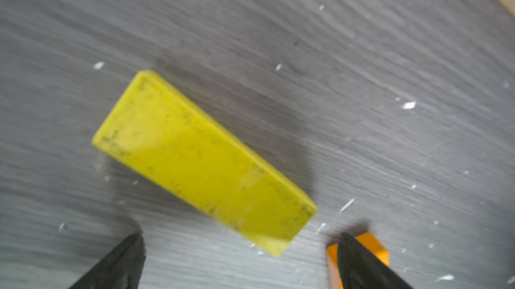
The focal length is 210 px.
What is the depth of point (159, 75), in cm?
7.8
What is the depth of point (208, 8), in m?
0.075
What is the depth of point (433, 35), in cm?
9.5
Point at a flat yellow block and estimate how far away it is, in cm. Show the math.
Pixel: (202, 163)
Opposite edges: (186, 201), (232, 134)
Span in the image = sqrt((232 - 186)**2 + (201 - 134)**2) = 81 px
True span ~ 2.9 cm
Depth = focal length * true span / span in the image = 210 * 2.9 / 81 = 7.5 cm
